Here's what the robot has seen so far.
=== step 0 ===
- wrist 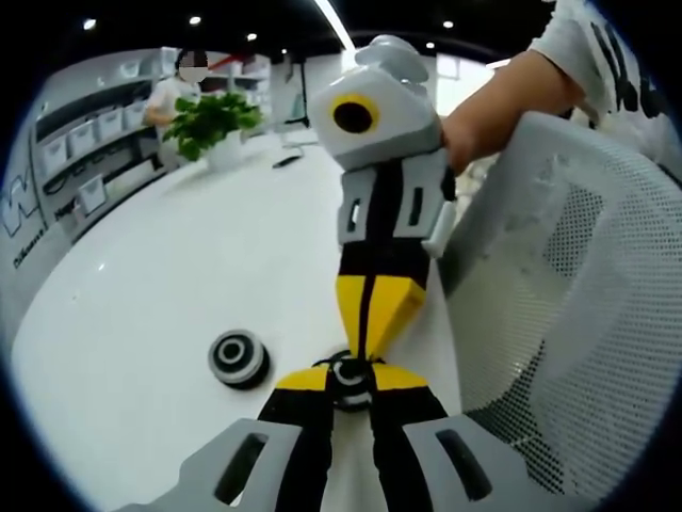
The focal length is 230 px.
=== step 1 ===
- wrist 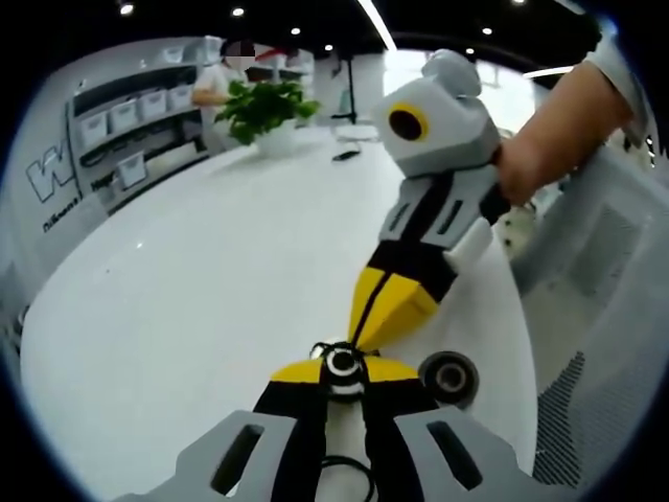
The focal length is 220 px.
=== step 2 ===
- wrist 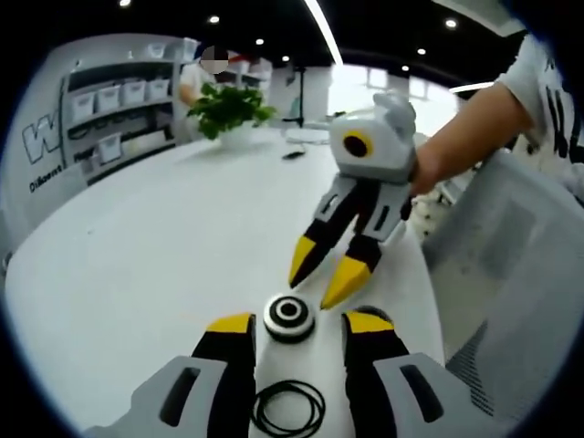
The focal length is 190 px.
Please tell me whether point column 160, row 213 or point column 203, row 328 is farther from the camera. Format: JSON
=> {"value": "point column 160, row 213"}
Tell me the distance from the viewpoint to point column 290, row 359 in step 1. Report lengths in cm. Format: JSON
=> {"value_cm": 14.3}
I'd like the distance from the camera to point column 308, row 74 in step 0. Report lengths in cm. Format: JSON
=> {"value_cm": 359.4}
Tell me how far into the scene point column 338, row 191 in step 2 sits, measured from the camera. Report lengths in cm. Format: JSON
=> {"value_cm": 20.2}
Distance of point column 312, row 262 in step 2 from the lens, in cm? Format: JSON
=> {"value_cm": 18.1}
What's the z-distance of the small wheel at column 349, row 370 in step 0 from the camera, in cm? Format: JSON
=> {"value_cm": 12.4}
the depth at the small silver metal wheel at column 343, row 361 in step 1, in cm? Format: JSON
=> {"value_cm": 11.9}
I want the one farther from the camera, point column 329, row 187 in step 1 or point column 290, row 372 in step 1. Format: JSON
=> {"value": "point column 329, row 187 in step 1"}
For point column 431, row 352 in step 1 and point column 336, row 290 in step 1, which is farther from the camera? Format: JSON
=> {"value": "point column 336, row 290 in step 1"}
